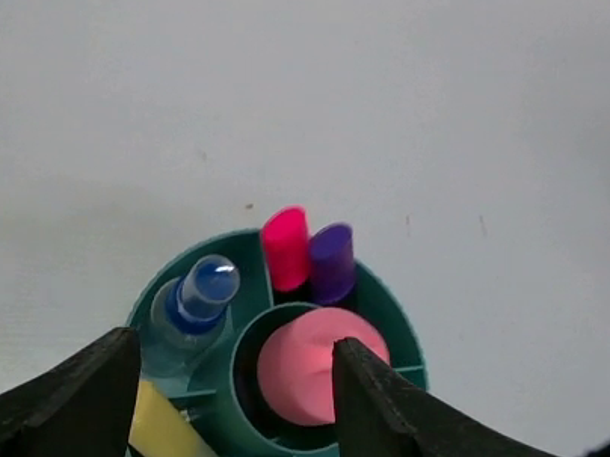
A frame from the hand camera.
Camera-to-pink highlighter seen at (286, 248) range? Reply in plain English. That's 10.5 inches.
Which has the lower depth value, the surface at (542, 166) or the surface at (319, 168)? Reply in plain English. It looks like the surface at (319, 168) is nearer.
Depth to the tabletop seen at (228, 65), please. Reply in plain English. 17.0 inches.
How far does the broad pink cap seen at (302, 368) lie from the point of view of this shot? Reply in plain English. Somewhere near 7.9 inches.
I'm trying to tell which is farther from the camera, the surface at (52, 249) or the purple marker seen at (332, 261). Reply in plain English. The surface at (52, 249) sits farther back.
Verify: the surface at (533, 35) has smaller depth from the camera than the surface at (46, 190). nope
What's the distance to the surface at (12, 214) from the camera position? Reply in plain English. Depth: 13.3 inches.
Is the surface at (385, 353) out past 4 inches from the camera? yep
